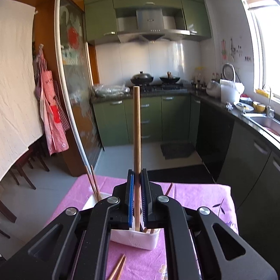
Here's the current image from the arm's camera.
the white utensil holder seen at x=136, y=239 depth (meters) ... 0.20
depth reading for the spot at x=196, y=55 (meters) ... 1.77
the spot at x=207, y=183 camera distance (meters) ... 1.22
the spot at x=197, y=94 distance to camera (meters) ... 1.42
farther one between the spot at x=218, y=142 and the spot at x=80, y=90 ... spot at x=80, y=90
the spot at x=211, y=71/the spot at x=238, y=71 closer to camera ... spot at x=238, y=71
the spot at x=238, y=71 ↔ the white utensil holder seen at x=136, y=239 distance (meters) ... 1.80
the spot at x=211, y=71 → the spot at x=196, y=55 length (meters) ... 0.46
